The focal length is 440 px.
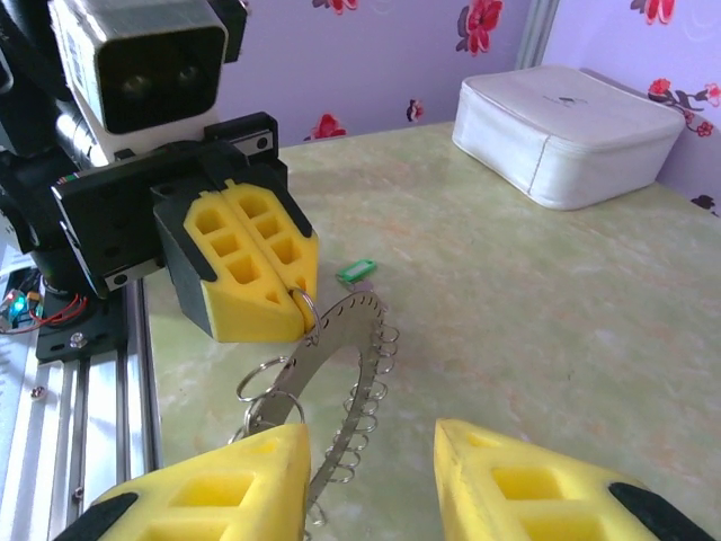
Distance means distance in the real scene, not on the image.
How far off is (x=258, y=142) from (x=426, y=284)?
11.23 inches

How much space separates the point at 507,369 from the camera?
0.385 meters

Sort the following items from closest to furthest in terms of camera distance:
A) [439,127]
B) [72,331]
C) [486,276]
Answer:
[72,331] < [486,276] < [439,127]

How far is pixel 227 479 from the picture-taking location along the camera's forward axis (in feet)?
0.235

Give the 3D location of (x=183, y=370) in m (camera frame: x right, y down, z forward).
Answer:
(-0.153, 0.084, 0.371)

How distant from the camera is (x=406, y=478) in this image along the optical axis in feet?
1.022

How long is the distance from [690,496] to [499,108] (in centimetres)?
48.3

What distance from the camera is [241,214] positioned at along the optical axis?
17.3 cm

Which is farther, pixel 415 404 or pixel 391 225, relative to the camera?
pixel 391 225

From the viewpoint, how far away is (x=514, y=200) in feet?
1.934

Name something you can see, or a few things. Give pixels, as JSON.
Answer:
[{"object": "keyring", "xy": [319, 353]}]

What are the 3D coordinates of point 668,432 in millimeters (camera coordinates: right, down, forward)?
(242, 128, 344)

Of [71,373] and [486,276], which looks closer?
[71,373]

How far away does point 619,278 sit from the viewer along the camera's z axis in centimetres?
47.9

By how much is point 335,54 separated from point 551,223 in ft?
1.435

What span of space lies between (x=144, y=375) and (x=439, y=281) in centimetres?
29.3

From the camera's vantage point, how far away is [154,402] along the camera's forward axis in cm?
35.0

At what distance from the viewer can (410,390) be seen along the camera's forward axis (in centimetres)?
36.6
